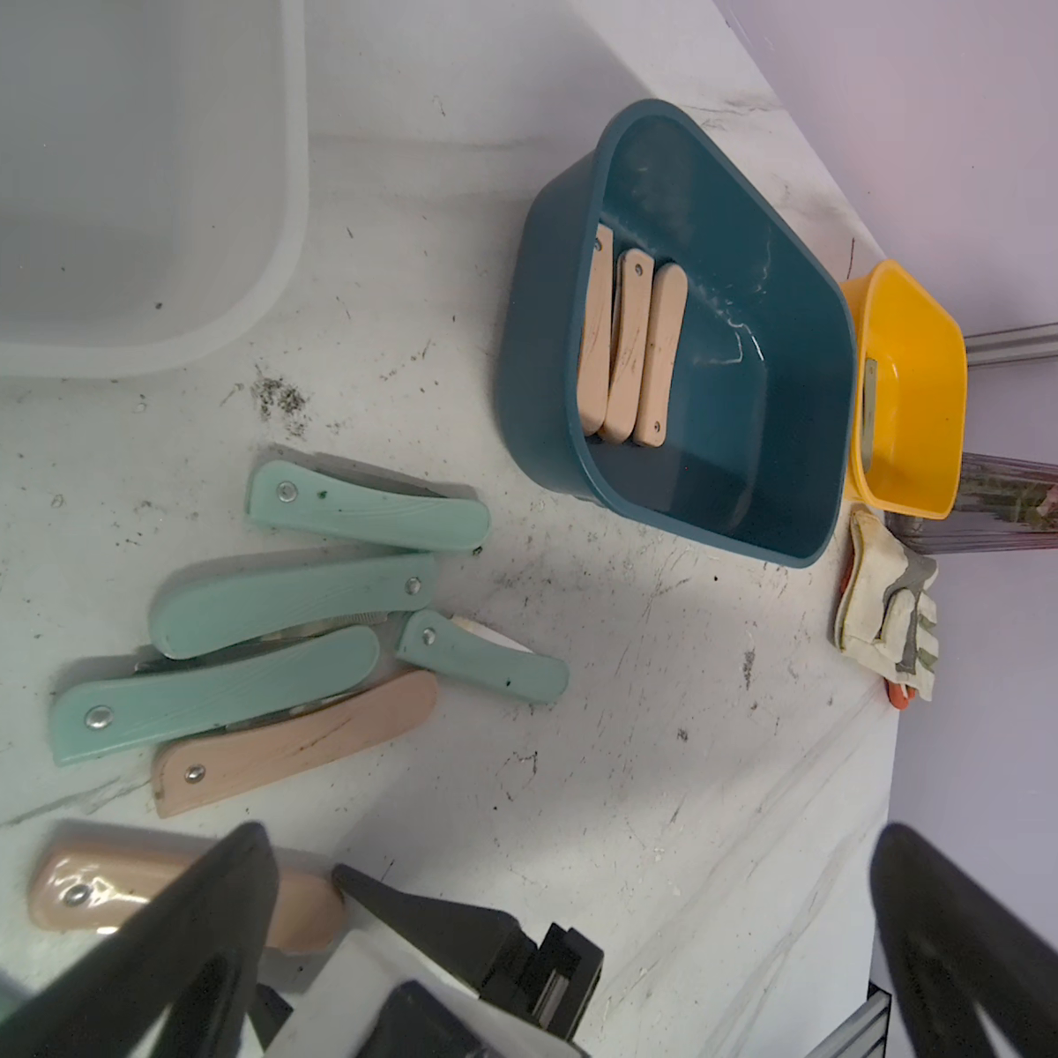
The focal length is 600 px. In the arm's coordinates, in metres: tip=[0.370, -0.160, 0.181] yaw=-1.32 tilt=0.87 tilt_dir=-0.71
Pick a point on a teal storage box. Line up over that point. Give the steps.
Teal storage box: pixel (738, 487)
Going straight down, the gripper lands at: (272, 673)
Gap right in the image ≈ 0.298 m
Gap up in the image ≈ 0.068 m
Image right, in the arm's axes = (cos(yaw), sin(yaw)) = (cos(-1.32), sin(-1.32)) = (0.248, -0.969)
Image up, in the arm's axes = (-sin(yaw), cos(yaw)) = (0.969, 0.248)
Move = gap right × image right + gap up × image up = 0.298 × (0.248, -0.969) + 0.068 × (0.969, 0.248) = (0.140, -0.272) m
Target = tip + move = (0.370, -0.160) + (0.140, -0.272) = (0.510, -0.432) m
Distance to move = √(0.140² + (-0.272)²) = 0.306 m
Lined up already (within 0.02 m)? 0.306 ≥ 0.02, so no
